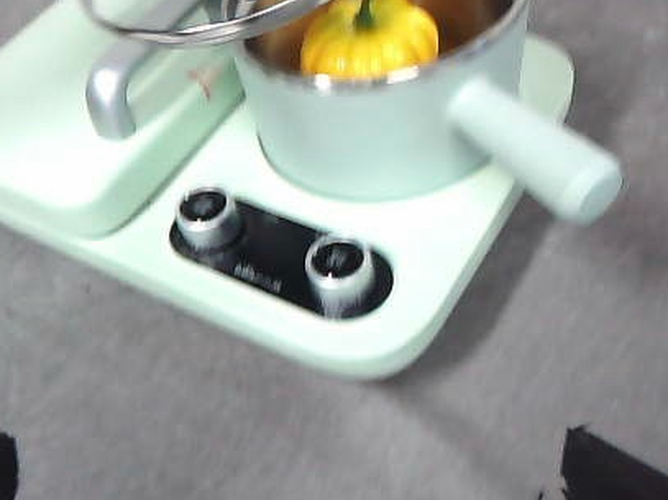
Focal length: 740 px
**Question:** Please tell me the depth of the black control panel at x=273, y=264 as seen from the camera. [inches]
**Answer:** About 15.3 inches from the camera.

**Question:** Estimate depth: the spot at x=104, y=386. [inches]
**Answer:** That's 16.6 inches.

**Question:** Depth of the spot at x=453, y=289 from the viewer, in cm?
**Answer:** Somewhere near 37.2 centimetres.

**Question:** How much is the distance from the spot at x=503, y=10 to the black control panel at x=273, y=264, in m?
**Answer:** Approximately 0.174 metres.

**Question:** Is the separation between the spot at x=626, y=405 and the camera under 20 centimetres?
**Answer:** No

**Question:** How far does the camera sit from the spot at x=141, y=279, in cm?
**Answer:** I'd say 40.7 centimetres.

